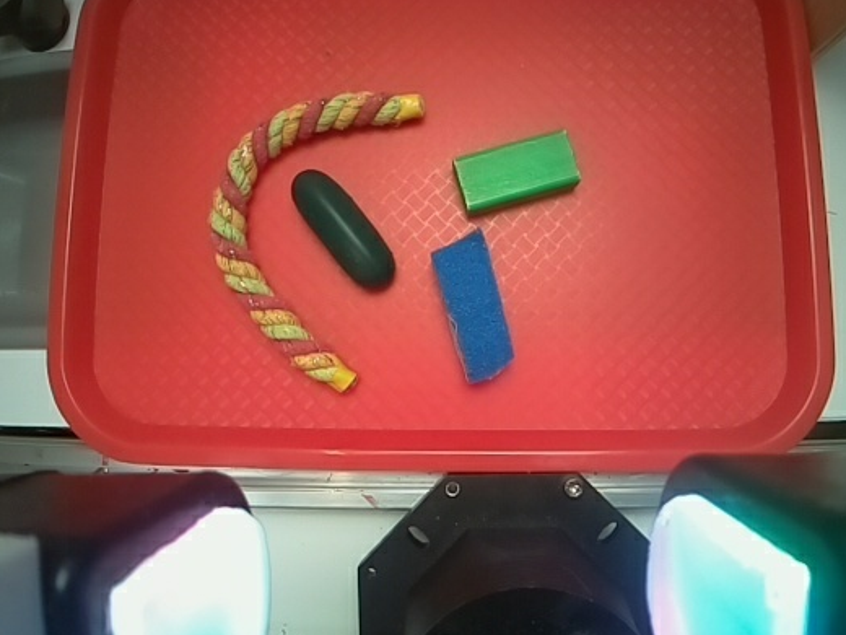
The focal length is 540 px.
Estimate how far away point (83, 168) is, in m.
0.286
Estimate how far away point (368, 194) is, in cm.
29.0
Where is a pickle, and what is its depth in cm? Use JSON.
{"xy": [342, 230], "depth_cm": 26.9}
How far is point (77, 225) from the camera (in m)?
0.282
